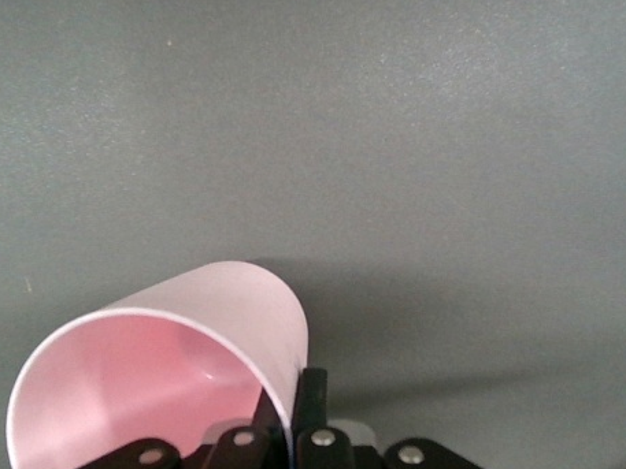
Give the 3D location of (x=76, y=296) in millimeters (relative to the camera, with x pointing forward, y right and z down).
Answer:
(221, -98, 25)

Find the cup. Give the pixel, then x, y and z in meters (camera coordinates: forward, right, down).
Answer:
(173, 363), at (0.207, -0.054, 0.050)

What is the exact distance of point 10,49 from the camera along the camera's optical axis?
211mm

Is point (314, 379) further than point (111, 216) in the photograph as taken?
No

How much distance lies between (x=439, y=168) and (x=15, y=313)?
7.27 inches

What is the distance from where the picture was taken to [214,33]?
206mm

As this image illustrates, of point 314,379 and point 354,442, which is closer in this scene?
point 314,379

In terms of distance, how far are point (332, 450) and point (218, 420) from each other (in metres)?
0.095

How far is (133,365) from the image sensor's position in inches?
7.31

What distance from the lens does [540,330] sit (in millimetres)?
212

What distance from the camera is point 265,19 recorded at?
0.204 meters

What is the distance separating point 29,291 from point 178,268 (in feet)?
0.212

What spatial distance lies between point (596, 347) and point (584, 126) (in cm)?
8.9

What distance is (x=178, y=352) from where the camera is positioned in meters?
0.213

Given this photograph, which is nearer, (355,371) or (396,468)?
(396,468)

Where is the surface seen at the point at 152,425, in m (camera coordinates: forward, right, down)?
(0.184, -0.055, 0.066)

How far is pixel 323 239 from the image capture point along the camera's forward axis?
21.3 centimetres

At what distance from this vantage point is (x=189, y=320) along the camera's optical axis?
136 millimetres
